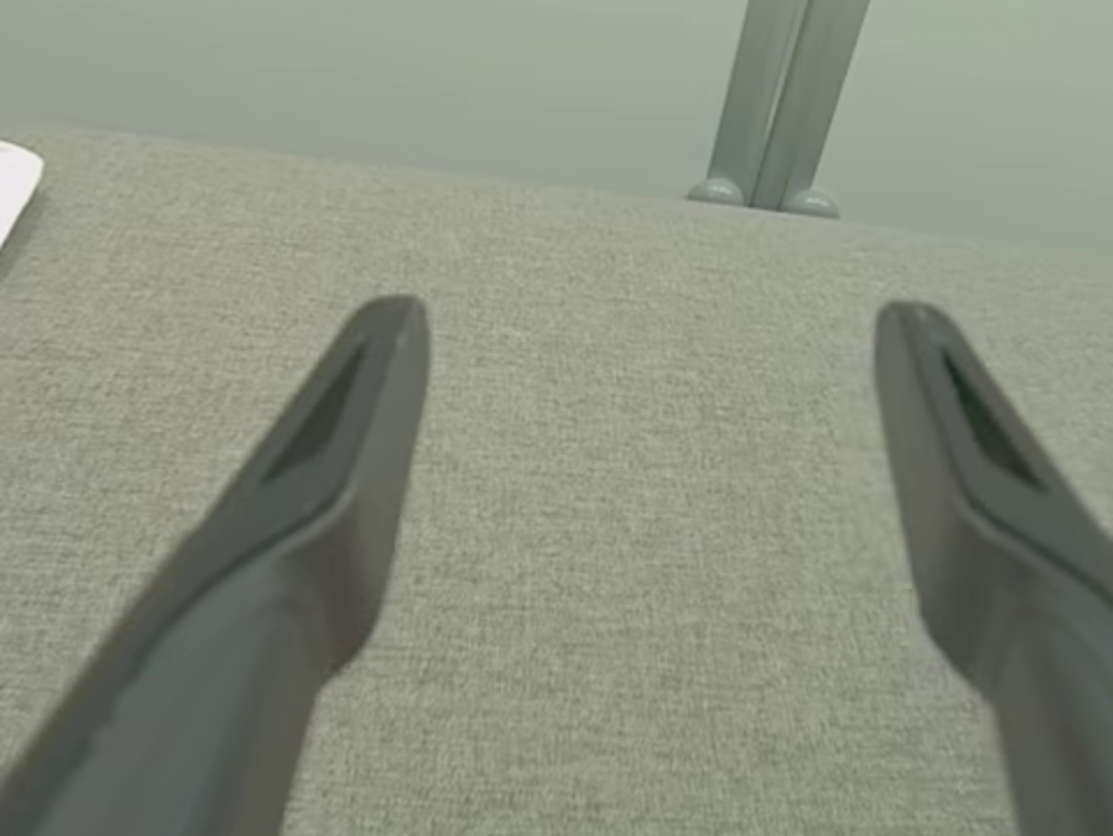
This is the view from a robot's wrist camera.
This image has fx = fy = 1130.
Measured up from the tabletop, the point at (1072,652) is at 14.4cm.
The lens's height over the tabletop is 19.6cm.
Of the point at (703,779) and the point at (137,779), the point at (137,779) is higher.
